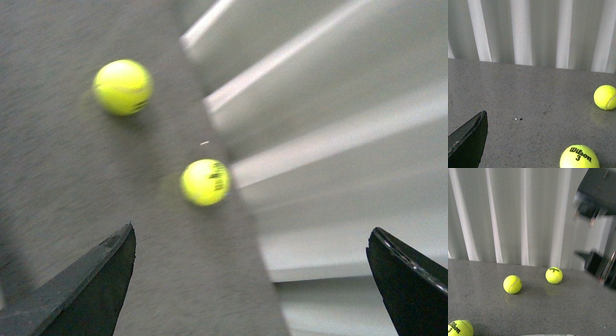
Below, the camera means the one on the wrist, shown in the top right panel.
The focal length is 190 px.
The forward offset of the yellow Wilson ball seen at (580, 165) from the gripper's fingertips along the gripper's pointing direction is 12 centimetres.
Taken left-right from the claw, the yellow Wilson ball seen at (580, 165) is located 5 centimetres right.
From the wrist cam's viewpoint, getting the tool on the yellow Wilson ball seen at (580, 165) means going down.
